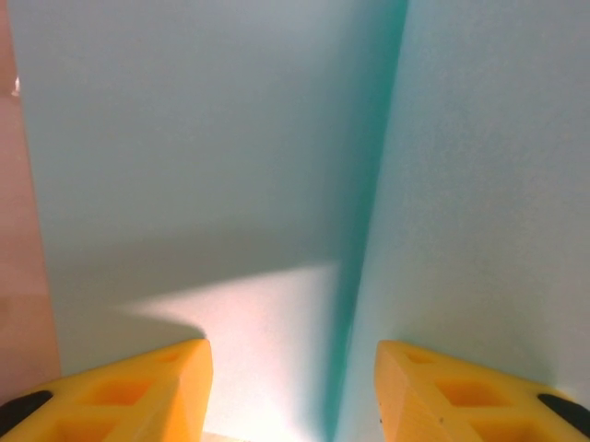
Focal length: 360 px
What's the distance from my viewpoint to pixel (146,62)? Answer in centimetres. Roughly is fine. roughly 6 cm
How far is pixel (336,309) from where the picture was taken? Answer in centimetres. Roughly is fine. roughly 10 cm
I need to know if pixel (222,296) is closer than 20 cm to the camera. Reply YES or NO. YES
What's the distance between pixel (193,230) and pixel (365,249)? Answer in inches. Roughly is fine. roughly 2 in
